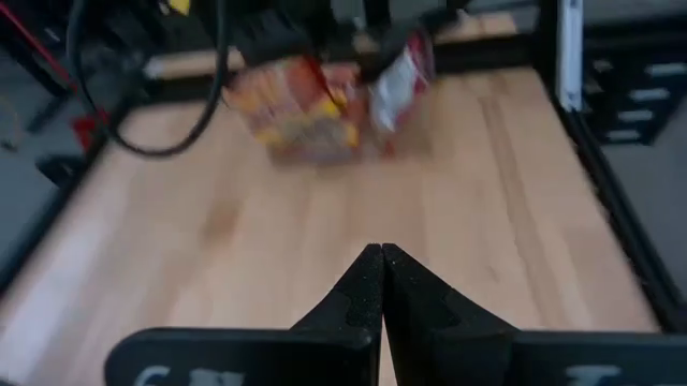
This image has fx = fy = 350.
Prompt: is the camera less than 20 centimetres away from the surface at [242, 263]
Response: No

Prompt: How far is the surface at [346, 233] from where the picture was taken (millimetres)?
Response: 412 millimetres

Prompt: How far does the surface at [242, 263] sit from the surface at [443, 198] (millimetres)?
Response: 253 millimetres

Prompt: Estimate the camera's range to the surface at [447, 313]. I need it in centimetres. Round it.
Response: 6 centimetres

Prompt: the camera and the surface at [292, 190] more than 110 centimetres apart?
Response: No

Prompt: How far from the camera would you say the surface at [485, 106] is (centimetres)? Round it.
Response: 50 centimetres

